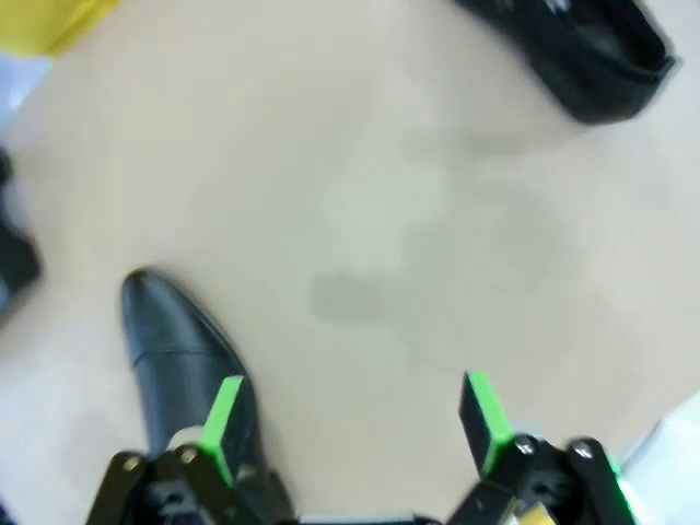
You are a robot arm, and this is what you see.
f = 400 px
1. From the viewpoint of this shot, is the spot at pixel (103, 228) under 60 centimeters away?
yes
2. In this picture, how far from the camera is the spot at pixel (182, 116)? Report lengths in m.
0.288 meters or so.
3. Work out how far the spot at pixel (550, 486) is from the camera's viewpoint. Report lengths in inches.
It's 3.3 inches away.
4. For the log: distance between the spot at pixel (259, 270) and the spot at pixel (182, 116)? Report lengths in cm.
My estimate is 14.4 centimeters.
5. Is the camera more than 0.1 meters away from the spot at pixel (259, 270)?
yes
